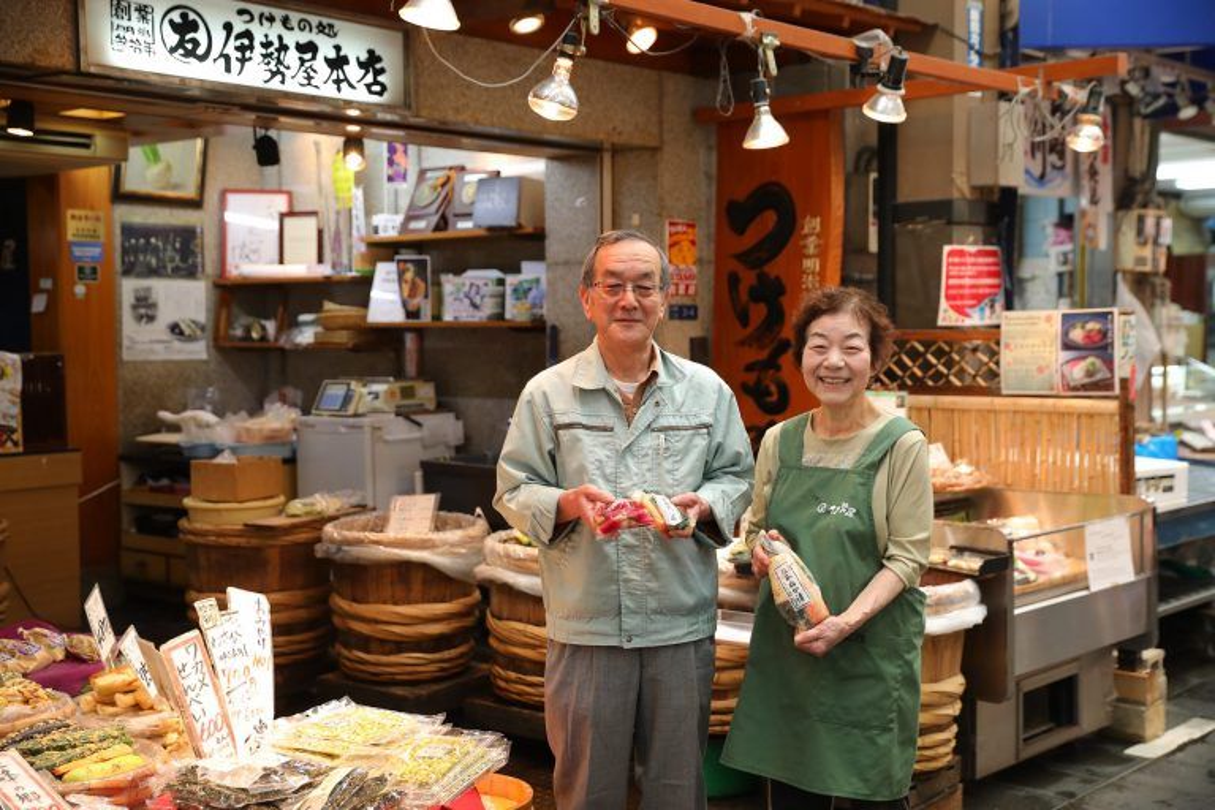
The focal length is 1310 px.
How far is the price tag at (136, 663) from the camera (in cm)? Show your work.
Edge pixels: (125, 630), (154, 700)
True size ≈ 18.7 cm
Size in the image = √((154 - 125)² + (700 - 630)²) = 76 px
Depth = focal length · true size / size in the image = 1310 · 18.7 / 76 = 322.3 cm
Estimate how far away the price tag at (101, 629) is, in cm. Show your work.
Edge pixels: (89, 592), (111, 663)
True size ≈ 19.6 cm
Size in the image = √((111 - 89)² + (663 - 592)²) = 74 px
Depth = focal length · true size / size in the image = 1310 · 19.6 / 74 = 347.0 cm
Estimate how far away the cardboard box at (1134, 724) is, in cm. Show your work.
Edge pixels: (1110, 722), (1166, 721)
True size ≈ 26.4 cm
Size in the image = √((1166 - 1110)² + (722 - 721)²) = 56 px
Depth = focal length · true size / size in the image = 1310 · 26.4 / 56 = 617.6 cm
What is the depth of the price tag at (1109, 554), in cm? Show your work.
Edge pixels: (1105, 518), (1112, 586)
True size ≈ 30.2 cm
Size in the image = √((1112 - 1105)² + (586 - 518)²) = 68 px
Depth = focal length · true size / size in the image = 1310 · 30.2 / 68 = 581.8 cm
